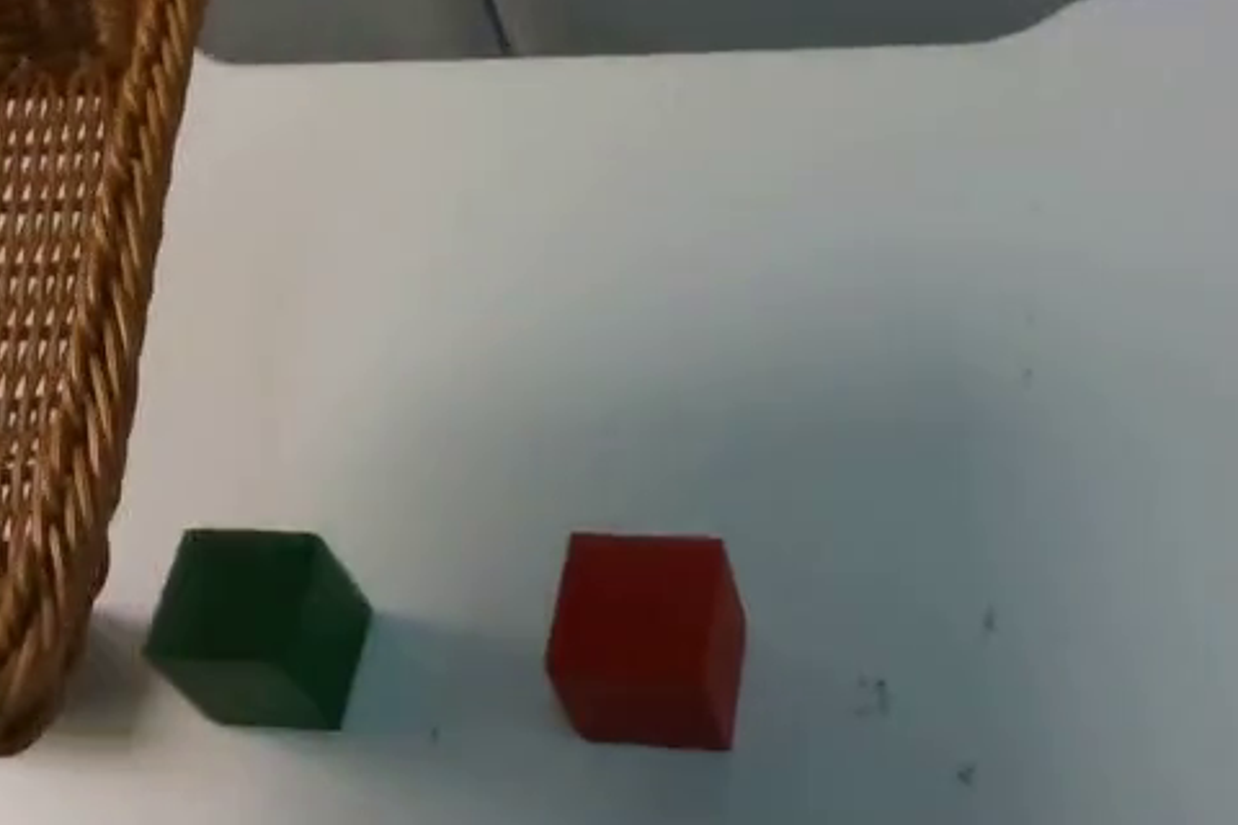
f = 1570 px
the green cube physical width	7 cm
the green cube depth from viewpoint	49 cm
